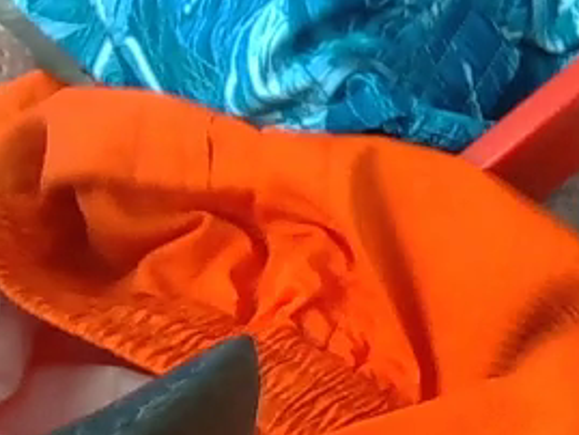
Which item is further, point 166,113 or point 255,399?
point 166,113

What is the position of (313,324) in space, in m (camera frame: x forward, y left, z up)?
(0.315, -0.009, -0.039)

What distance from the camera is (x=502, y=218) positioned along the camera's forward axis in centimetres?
28.1

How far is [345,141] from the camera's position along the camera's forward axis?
0.306m

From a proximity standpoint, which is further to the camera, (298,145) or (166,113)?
(166,113)

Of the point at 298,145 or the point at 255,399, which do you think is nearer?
the point at 255,399

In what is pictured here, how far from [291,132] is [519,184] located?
9.3 cm

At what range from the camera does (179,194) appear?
33.3cm

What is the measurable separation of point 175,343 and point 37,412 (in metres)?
0.138

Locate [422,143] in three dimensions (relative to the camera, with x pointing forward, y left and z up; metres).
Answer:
(0.312, -0.050, 0.028)

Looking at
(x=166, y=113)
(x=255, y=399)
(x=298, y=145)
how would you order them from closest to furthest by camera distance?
(x=255, y=399), (x=298, y=145), (x=166, y=113)

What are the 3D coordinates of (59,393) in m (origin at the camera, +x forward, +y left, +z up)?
(0.411, 0.103, -0.081)

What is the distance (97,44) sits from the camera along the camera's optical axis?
0.416 meters

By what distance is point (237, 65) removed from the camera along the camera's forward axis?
335 mm

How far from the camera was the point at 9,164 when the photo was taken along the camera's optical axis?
37.3 cm

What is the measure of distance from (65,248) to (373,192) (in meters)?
0.127

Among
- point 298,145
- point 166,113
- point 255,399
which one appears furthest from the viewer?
point 166,113

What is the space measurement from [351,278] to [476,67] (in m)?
0.108

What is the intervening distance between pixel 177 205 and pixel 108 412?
0.226 m

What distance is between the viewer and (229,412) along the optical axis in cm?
13.8

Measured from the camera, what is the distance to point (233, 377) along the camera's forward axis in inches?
5.55

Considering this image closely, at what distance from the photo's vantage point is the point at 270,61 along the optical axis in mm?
327
